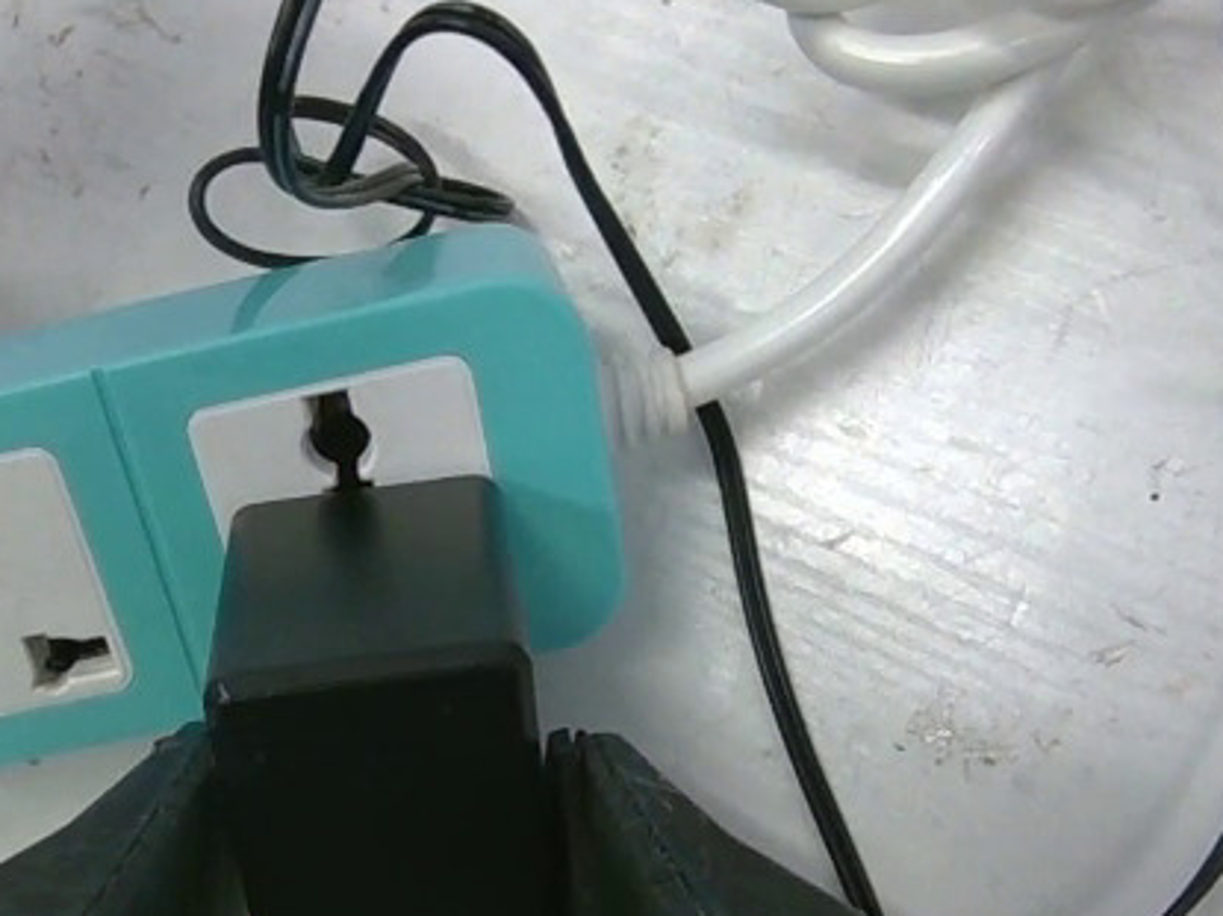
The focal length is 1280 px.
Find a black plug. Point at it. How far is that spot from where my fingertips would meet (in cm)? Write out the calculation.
Where the fingertips would meet: pixel (400, 756), depth ≈ 14.9 cm
Black plug: pixel (381, 779), depth ≈ 12.0 cm
Forward = object depth - fingertip depth = 12.0 - 14.9 = -2.9 cm
Right of the fingertips ≈ -0.1 cm
Down from the fingertips ≈ -0.1 cm
Distance = sqrt(forward^2 + right^2 + down^2) = sqrt((-2.9)^2 + (-0.1)^2 + (-0.1)^2) = 2.9 cm
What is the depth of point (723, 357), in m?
0.18
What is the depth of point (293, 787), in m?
0.12
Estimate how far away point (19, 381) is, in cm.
14.5
